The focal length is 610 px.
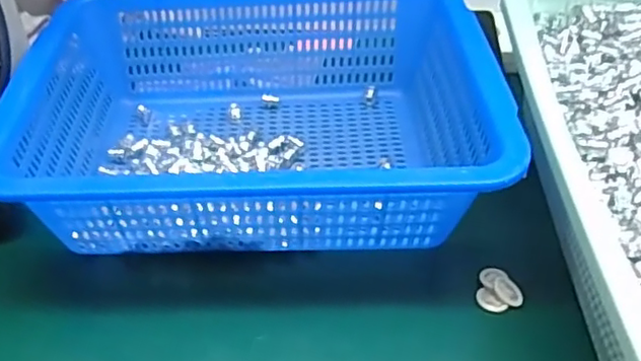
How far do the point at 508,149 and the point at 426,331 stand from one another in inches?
5.16

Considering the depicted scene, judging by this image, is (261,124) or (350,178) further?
(261,124)

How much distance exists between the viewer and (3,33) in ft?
1.459

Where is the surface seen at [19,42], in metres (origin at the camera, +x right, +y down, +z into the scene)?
(-0.238, -0.110, 0.464)

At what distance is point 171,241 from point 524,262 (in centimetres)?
24.9

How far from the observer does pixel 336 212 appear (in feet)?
1.315

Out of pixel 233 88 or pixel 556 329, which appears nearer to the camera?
pixel 556 329

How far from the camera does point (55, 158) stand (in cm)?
45.2

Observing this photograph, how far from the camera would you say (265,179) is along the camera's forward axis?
14.23 inches

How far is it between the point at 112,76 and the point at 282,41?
167 mm

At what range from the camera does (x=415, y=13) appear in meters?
0.550

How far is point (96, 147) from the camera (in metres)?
0.521

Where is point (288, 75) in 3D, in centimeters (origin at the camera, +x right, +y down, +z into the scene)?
(-3.2, -10.2, 59.1)

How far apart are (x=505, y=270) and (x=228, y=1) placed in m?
0.325

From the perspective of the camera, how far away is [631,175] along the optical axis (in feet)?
1.244

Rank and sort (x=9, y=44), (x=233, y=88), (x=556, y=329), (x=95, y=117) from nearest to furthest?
(x=556, y=329) → (x=9, y=44) → (x=95, y=117) → (x=233, y=88)

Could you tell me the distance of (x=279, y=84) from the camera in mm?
591

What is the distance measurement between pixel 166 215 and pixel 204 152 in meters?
0.120

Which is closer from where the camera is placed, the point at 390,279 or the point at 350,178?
the point at 350,178

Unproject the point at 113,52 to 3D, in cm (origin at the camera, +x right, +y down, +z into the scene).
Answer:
(-19.9, -12.3, 57.0)

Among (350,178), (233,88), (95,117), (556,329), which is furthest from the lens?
(233,88)

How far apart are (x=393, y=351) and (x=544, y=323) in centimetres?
10.0

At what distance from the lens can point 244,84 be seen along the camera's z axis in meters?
0.587
